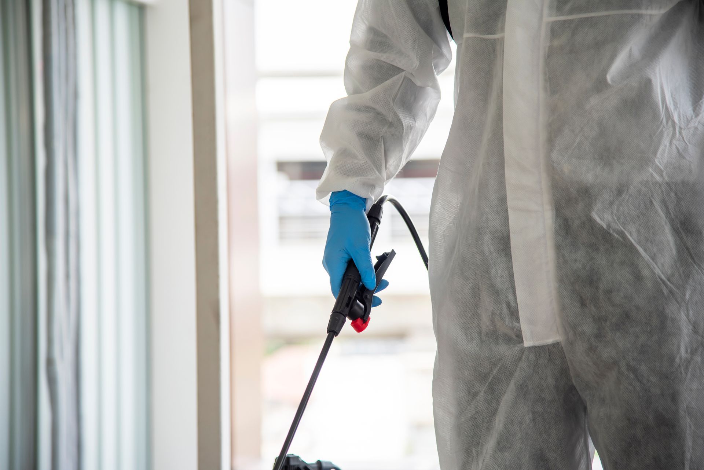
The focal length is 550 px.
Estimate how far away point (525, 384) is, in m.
0.605
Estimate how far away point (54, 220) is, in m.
1.176
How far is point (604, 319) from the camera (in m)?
0.571
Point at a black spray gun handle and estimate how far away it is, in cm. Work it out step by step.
Position in the image: (354, 287)
Edges: (336, 335), (382, 207)
Span in the image = sqrt((382 - 336)**2 + (335 - 207)**2) = 136 px
Physical span ~ 18.4 cm
Distance from the camera = focal length * physical span / span in the image = 550 * 18.4 / 136 = 74.4 cm
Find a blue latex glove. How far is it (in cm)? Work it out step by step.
Position in the image: (349, 243)
Edges: (342, 191), (373, 306)
Span in the image = sqrt((373 - 342)**2 + (306 - 191)**2) = 119 px
Physical span ~ 16.7 cm
Distance from the camera = focal length * physical span / span in the image = 550 * 16.7 / 119 = 77.2 cm
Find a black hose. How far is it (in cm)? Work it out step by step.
Position in the image: (407, 224)
Edges: (387, 195), (427, 268)
Span in the image = sqrt((427 - 387)**2 + (268 - 195)**2) = 83 px
Physical span ~ 13.4 cm
Distance from the camera = focal length * physical span / span in the image = 550 * 13.4 / 83 = 88.8 cm
